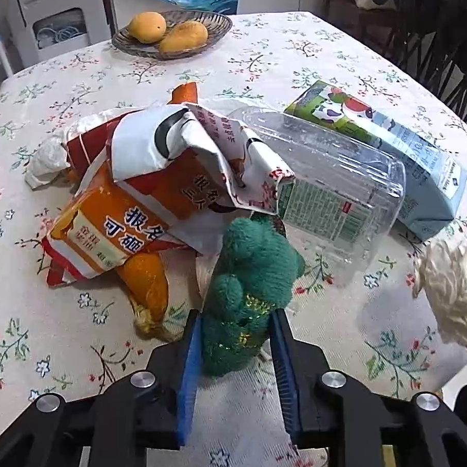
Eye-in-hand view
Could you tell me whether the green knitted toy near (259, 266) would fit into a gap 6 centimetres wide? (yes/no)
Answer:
yes
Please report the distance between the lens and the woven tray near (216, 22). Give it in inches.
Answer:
About 13.5 inches from the camera.
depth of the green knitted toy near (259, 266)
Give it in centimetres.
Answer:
The camera is 10.6 centimetres from the green knitted toy near (259, 266).
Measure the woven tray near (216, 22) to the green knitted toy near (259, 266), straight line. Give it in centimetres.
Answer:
Roughly 37.8 centimetres.
